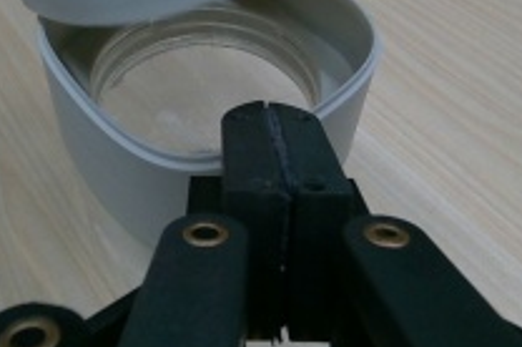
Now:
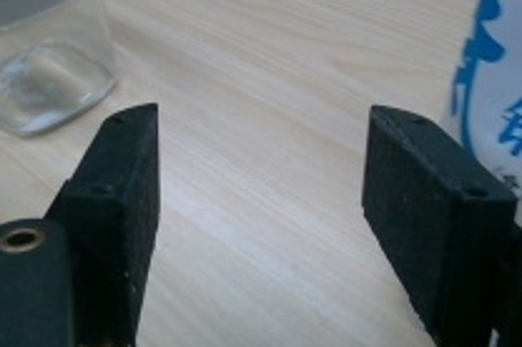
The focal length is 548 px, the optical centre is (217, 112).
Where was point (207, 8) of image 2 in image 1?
[437, 123]
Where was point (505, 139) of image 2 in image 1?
out of view
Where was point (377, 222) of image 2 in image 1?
on the gripper
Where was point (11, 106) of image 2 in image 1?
hidden
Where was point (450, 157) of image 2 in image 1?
on the gripper
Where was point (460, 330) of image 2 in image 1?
on the gripper
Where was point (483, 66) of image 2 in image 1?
out of view
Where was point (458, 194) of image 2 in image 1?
on the gripper
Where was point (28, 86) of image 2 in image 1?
hidden
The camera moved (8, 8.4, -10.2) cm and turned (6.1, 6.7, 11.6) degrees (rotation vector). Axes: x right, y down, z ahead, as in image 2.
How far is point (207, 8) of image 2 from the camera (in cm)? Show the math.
Same point in image 1: (437, 123)
Lens distortion: small
With the camera's turn undone = (437, 123) rotated by (-6.1, -6.7, -11.6) degrees = (370, 143)
Parallax in x = 370 - 207 = 163 px
Pixels from centre = 370 - 217 = 153 px
Depth = (focal length * move right - pixels from centre * move ahead) / parallax = (548 * 8 - 153 * (-10.2)) / 163 = (4384 - (-1560.6)) / 163 = 5944.6 / 163 = 36.5 cm
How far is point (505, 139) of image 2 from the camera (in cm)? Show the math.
Same point in image 1: out of view, so can't triangulate
Depth by eye ≈ 12.7 cm
